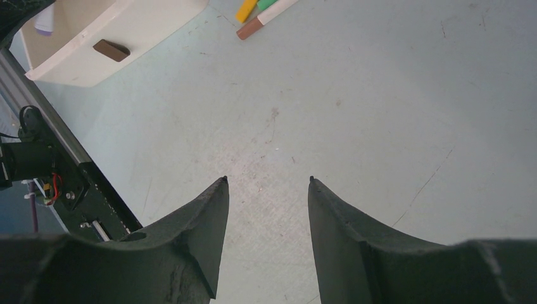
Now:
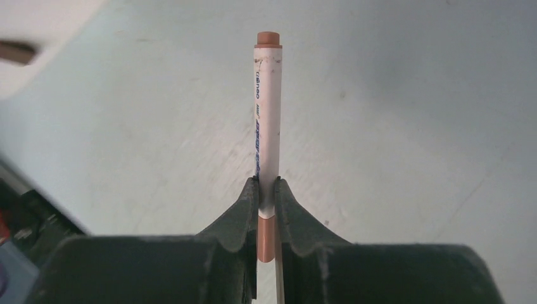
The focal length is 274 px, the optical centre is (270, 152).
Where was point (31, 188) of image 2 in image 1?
[87, 161]
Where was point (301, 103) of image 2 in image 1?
[308, 107]
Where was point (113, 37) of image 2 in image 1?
[182, 49]
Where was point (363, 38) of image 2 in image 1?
[355, 66]
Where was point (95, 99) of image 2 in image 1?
[157, 92]
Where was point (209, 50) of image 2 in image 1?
[249, 64]
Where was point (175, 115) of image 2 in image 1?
[215, 109]
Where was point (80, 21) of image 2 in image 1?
[162, 37]
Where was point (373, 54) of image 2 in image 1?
[361, 76]
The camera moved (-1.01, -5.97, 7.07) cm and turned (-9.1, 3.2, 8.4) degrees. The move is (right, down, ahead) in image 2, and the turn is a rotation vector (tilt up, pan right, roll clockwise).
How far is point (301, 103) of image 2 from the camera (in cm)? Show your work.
Match in image 1: (308, 107)
Lens distortion: small
Corrected for the turn = (308, 107) rotated by (9.1, -3.2, -8.4) degrees = (283, 57)
Disparity in y = 57 − 103 = -46 px
Pixels from centre = 57 − 152 = -95 px
Depth = (focal length × move down − pixels from centre × move ahead) / disparity = (274 × (-5.97) − (-95) × 7.07) / (-46) = (-1635.78 − (-671.65)) / (-46) = -964.13 / (-46) = 21.0 cm
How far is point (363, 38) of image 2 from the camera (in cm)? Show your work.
Match in image 1: (355, 66)
Lens distortion: small
Corrected for the turn = (355, 66) rotated by (9.1, -3.2, -8.4) degrees = (326, 6)
Disparity in x = 326 − 363 = -37 px
Pixels from centre = 326 − 270 = 56 px
Depth = (focal length × move right − pixels from centre × move ahead) / disparity = (274 × (-1.01) − 56 × 7.07) / (-37) = (-276.74 − 395.92) / (-37) = -672.66 / (-37) = 18.2 cm
